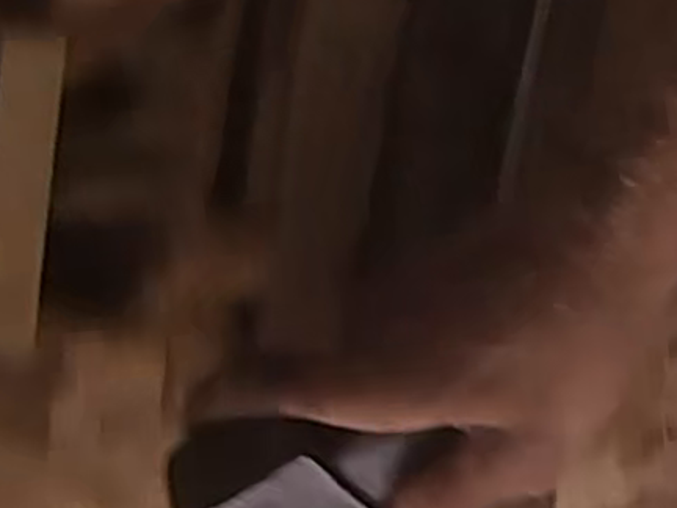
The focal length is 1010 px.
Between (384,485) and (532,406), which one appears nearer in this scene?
(532,406)

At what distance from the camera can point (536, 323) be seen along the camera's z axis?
0.28m

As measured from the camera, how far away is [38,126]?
1.902 ft

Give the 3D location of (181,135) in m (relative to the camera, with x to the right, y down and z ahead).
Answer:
(-0.183, -0.138, 1.190)

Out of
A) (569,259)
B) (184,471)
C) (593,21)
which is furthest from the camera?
(593,21)

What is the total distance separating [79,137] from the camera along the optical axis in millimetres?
1141

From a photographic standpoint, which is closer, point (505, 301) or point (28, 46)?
point (505, 301)

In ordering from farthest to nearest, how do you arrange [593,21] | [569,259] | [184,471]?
[593,21], [184,471], [569,259]

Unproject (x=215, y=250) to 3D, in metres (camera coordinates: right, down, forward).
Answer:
(-0.065, -0.002, 0.546)

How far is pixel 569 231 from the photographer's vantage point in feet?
0.91

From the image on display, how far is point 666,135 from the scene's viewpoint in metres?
0.27

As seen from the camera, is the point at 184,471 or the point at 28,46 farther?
the point at 28,46

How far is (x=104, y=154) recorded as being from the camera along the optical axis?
1155mm

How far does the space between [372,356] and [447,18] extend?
0.18 metres

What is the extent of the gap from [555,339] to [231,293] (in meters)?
0.29

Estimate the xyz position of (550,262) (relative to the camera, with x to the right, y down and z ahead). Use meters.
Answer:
(0.059, 0.002, 0.279)

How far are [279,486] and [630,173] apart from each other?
0.14 metres

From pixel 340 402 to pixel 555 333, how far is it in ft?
0.23

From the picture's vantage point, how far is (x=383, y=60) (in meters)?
0.55

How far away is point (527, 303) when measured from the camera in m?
0.28

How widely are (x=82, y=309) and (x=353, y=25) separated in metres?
0.25

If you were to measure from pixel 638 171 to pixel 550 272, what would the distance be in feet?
0.12

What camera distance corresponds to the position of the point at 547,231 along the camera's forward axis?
0.28 meters
